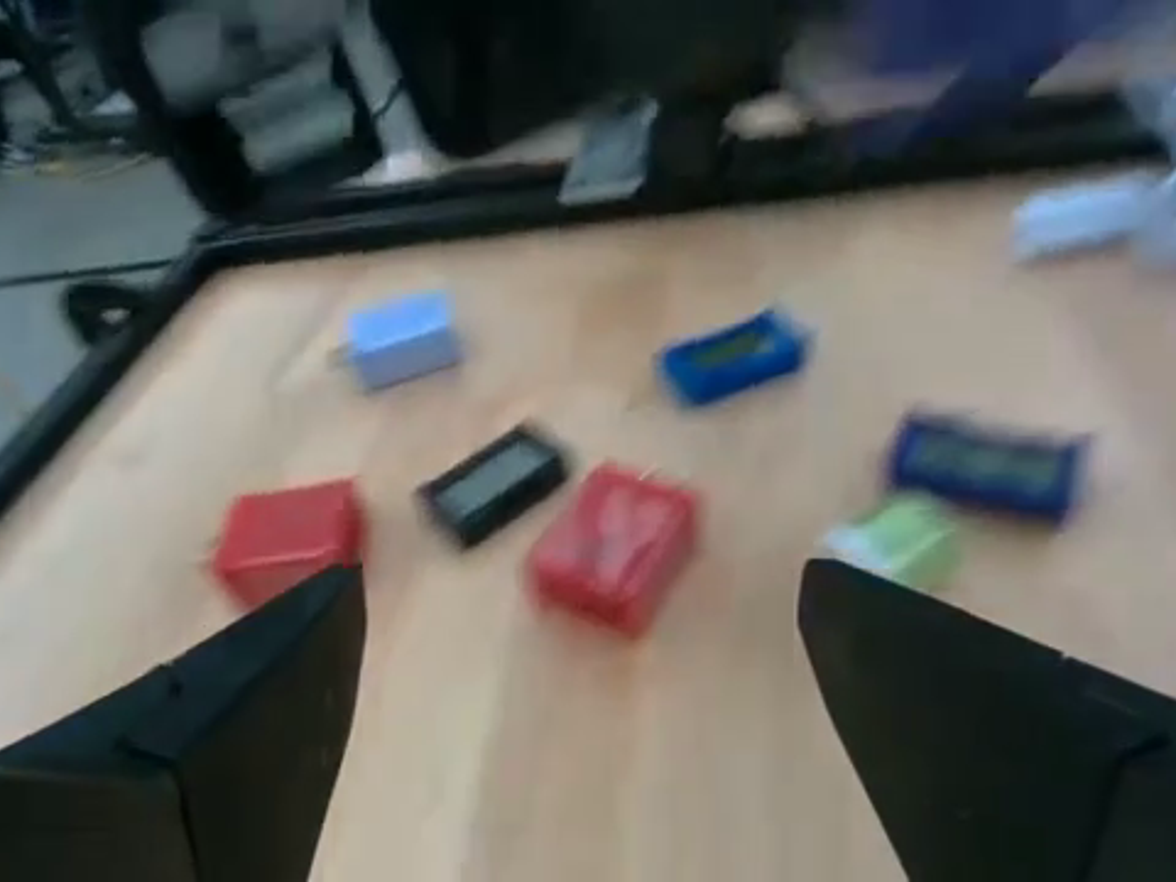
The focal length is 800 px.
### Would rotating the camera to the right push the pale blue block at (x=405, y=344) further from the centre of view?
Yes.

### Between saying the pale blue block at (x=405, y=344) is on the photo's right and saying it is on the photo's left, which is accurate, the first or the second?
The second.

